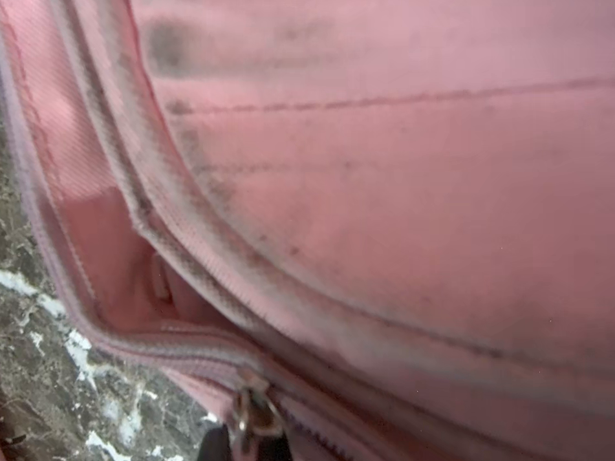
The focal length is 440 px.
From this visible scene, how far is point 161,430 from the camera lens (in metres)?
0.151

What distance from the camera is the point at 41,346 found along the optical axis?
0.153 meters

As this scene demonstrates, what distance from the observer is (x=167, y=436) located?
5.94 inches

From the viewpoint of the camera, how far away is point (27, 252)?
0.471 ft

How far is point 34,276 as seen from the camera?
14.6cm

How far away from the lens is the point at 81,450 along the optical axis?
16.2cm

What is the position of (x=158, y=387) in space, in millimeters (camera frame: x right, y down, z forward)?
(-52, 50, 146)

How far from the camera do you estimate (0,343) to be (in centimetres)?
15.8

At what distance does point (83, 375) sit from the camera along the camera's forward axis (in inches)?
6.00

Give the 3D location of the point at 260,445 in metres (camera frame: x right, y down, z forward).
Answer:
(-0.009, 0.036, 0.081)

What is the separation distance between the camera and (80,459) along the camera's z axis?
16.4 centimetres
